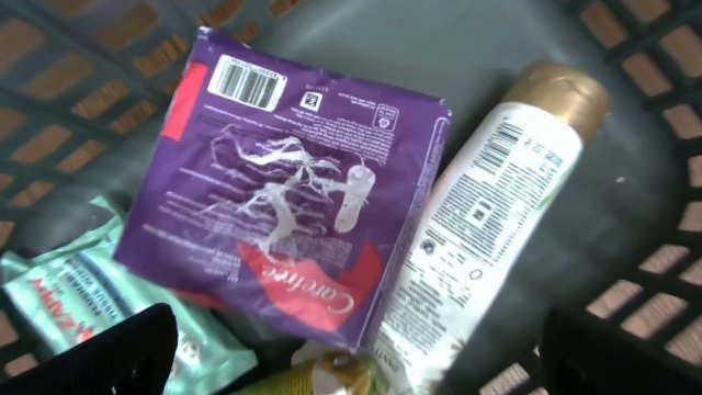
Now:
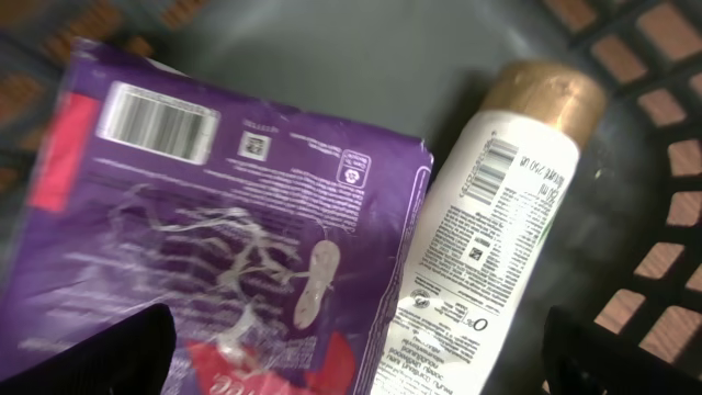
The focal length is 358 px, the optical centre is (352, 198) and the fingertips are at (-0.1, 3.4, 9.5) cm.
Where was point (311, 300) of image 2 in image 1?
[349, 213]
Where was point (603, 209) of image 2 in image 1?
[621, 211]
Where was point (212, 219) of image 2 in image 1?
[277, 150]
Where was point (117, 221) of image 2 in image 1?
[213, 148]
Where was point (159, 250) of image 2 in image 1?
[237, 169]
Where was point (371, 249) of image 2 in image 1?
[398, 176]
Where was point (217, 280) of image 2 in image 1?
[273, 191]
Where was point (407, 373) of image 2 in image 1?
[410, 309]
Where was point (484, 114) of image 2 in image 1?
[502, 105]
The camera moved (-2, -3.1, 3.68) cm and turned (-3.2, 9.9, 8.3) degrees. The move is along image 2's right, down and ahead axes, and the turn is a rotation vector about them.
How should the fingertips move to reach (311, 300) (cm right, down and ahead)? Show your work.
In image 1: (349, 213)
Lens distortion: small
With the camera's turn undone = (349, 213) rotated by (3.2, -9.9, -8.3) degrees = (287, 198)
Disparity in y = 198 - 300 = -102 px
Pixels from centre = 198 - 198 = 0 px
Depth = (focal length * move down - pixels from centre * move ahead) / disparity = (358 * (-3.1) - 0 * 3.68) / (-102) = (-1109.8 - 0) / (-102) = -1109.8 / (-102) = 10.9 cm
Right of the camera = (x - centre x) * depth / focal length = (311 - 352) * 10.9 / 358 = -1.2 cm
Down from the camera = (y - centre y) * depth / focal length = (300 - 198) * 10.9 / 358 = 3.1 cm
Offset = (right, down, depth) - fingertips = (-1.2, 3.1, 10.9) - (-0.1, 3.4, 9.5) = (-1.1, -0.3, 1.4) cm
Between the fingers? maybe
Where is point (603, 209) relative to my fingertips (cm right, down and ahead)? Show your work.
In image 1: (621, 211)
Lens distortion: small
With the camera's turn undone = (621, 211) rotated by (3.2, -9.9, -8.3) degrees = (533, 160)
Disparity in x = 533 - 603 = -70 px
Pixels from centre = 533 - 352 = 181 px
Depth = (focal length * move right - pixels from centre * move ahead) / disparity = (358 * (-2) - 181 * 3.68) / (-70) = (-716 - 666.08) / (-70) = -1382.08 / (-70) = 19.7 cm
Right of the camera: about 14.0 cm
Down from the camera: about 0.6 cm
Offset = (right, down, depth) - fingertips = (14.0, 0.6, 19.7) - (-0.1, 3.4, 9.5) = (14.1, -2.8, 10.2) cm
Between the fingers? no
